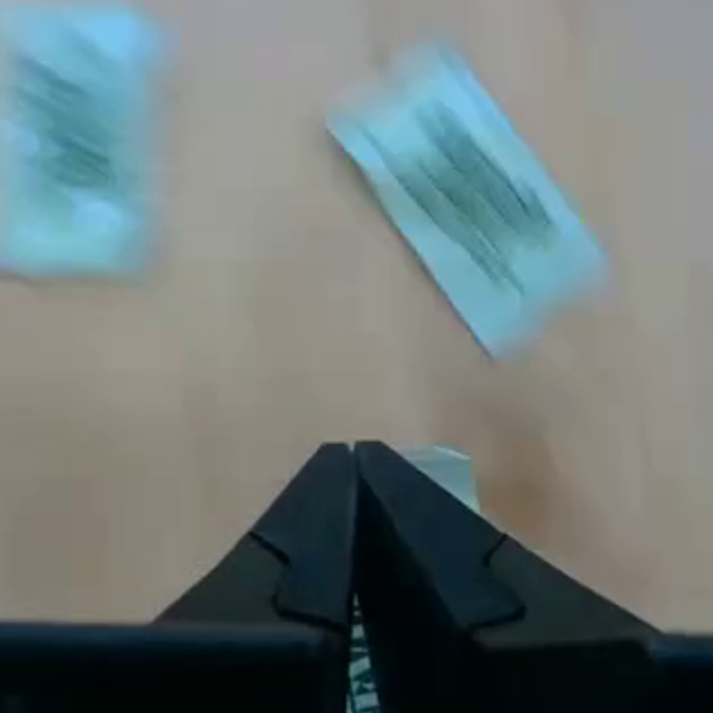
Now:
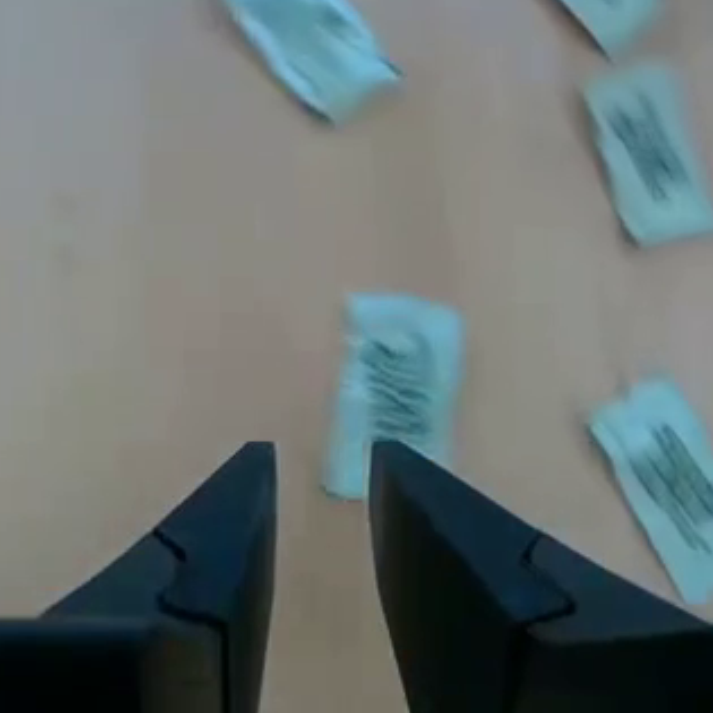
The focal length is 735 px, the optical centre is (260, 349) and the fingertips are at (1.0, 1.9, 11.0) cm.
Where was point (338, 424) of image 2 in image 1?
[1, 183]
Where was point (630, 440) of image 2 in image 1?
[393, 143]
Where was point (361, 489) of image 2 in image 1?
[50, 268]
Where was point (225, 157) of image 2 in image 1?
out of view
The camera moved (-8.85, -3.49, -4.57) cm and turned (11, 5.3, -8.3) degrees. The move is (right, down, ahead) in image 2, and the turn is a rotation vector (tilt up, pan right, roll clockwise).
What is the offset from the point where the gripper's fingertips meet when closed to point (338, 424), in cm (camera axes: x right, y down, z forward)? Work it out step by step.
In image 1: (1, 183)
Lens distortion: small
With the camera's turn undone = (1, 183) rotated by (-11, -5.3, 8.3) degrees = (-52, 283)
Parallax in x = -52 - 338 = -390 px
Pixels from centre = -52 - 260 = -312 px
Depth = (focal length × move right - pixels from centre × move ahead) / parallax = (735 × (-8.85) - (-312) × (-4.57)) / (-390) = (-6504.75 - 1425.84) / (-390) = -7930.59 / (-390) = 20.3 cm
Right of the camera = (x - centre x) × depth / focal length = (338 - 260) × 20.3 / 735 = 2.2 cm
Down from the camera = (y - centre y) × depth / focal length = (424 - 349) × 20.3 / 735 = 2.1 cm
From the fingertips = (right, down, depth) - fingertips = (2.2, 2.1, 20.3) - (1.0, 1.9, 11.0) = (1.2, 0.2, 9.3) cm
Is that point where the fingertips would close? no
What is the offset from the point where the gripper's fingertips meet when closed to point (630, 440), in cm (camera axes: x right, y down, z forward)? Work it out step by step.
In image 1: (393, 143)
Lens distortion: small
With the camera's turn undone = (393, 143) rotated by (-11, -5.3, 8.3) degrees = (338, 306)
Parallax in x = 338 - 630 = -292 px
Pixels from centre = 338 - 260 = 78 px
Depth = (focal length × move right - pixels from centre × move ahead) / parallax = (735 × (-8.85) - 78 × (-4.57)) / (-292) = (-6504.75 - (-356.46)) / (-292) = -6148.29 / (-292) = 21.1 cm
Right of the camera = (x - centre x) × depth / focal length = (630 - 260) × 21.1 / 735 = 10.6 cm
Down from the camera = (y - centre y) × depth / focal length = (440 - 349) × 21.1 / 735 = 2.6 cm
From the fingertips = (right, down, depth) - fingertips = (10.6, 2.6, 21.1) - (1.0, 1.9, 11.0) = (9.6, 0.7, 10.1) cm
Is that point where the fingertips would close? no
